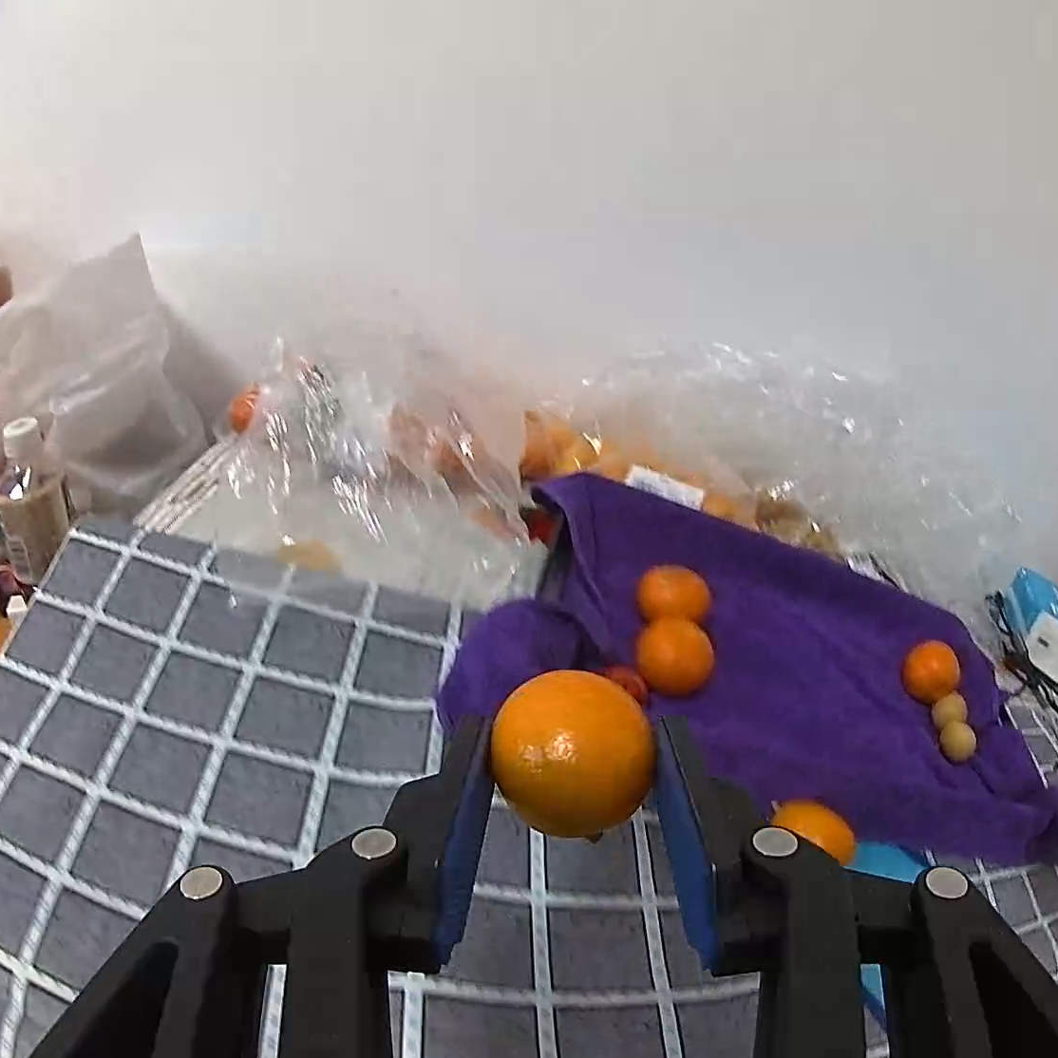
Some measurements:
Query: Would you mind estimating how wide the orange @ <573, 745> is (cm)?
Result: 3.1
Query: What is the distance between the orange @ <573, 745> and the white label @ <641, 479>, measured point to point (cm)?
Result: 33.6
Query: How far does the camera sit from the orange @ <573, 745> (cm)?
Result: 10.1
